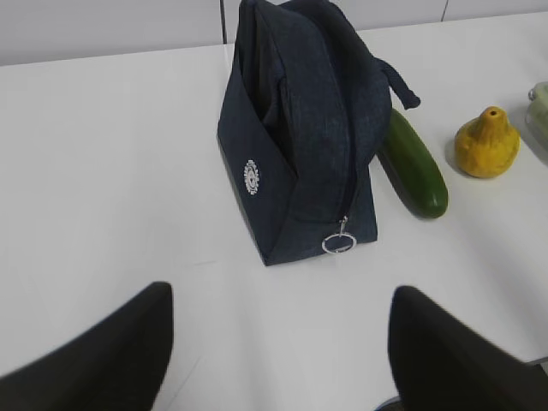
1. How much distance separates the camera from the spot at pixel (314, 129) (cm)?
29.5
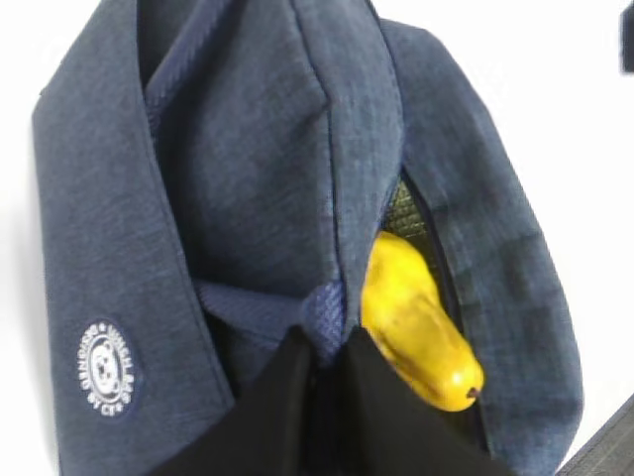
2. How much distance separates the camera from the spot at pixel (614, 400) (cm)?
38.2
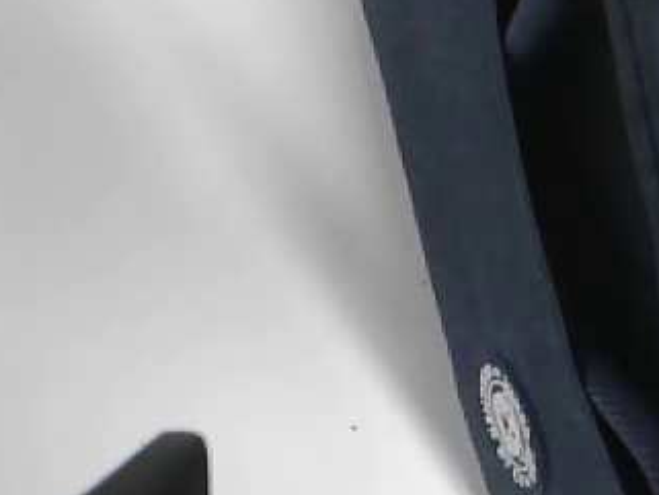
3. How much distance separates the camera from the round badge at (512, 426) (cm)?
21.5
